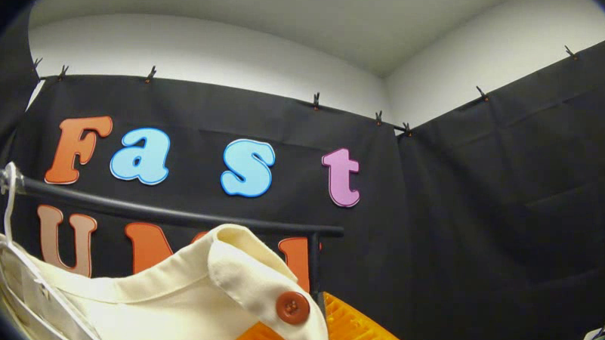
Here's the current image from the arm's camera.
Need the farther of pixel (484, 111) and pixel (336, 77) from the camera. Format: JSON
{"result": "pixel (336, 77)"}
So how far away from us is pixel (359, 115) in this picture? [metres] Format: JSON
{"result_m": 1.261}
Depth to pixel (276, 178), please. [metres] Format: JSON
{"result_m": 0.940}
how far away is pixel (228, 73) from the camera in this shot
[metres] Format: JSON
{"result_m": 1.633}
